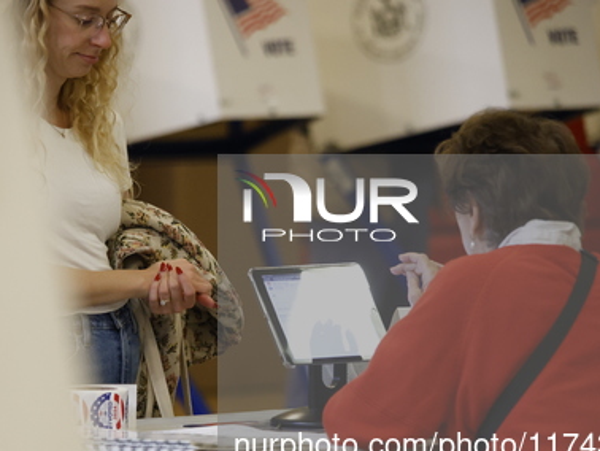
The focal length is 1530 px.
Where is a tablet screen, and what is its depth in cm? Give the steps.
Position in the image: (319, 312)
Endpoints: (251, 278), (380, 339)
Size in pixels = √((380 − 251)² + (339 − 278)²) = 143 px
True size ≈ 26.6 cm
Depth = focal length × true size / size in pixels = 1530 × 26.6 / 143 = 284.6 cm
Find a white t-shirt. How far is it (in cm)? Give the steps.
Position in the image: (80, 205)
Endpoints: (65, 131), (99, 312)
Size in pixels = √((99 − 65)² + (312 − 131)²) = 184 px
True size ≈ 36.9 cm
Depth = focal length × true size / size in pixels = 1530 × 36.9 / 184 = 306.8 cm
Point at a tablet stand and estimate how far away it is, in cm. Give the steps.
Position in the image: (315, 399)
Endpoints: (288, 429), (345, 362)
Size in pixels = √((345 − 288)² + (429 − 362)²) = 88 px
True size ≈ 16.8 cm
Depth = focal length × true size / size in pixels = 1530 × 16.8 / 88 = 292.1 cm
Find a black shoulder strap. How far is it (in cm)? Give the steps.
Position in the image: (542, 348)
Endpoints: (484, 437), (597, 261)
Size in pixels = √((597 − 484)² + (437 − 261)²) = 209 px
True size ≈ 36.0 cm
Depth = focal length × true size / size in pixels = 1530 × 36.0 / 209 = 263.5 cm
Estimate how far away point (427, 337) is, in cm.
261.4
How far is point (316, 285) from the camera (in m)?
2.830
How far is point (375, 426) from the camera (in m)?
2.657
